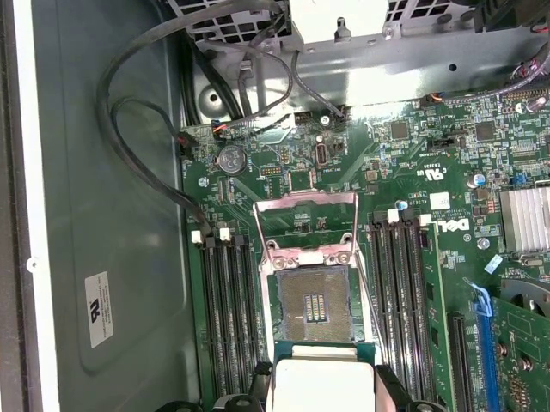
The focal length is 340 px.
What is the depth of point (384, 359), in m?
0.238
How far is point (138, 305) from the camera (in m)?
0.184
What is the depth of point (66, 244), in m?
0.132
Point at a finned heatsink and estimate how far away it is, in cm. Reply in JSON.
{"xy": [527, 218], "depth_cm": 22.3}
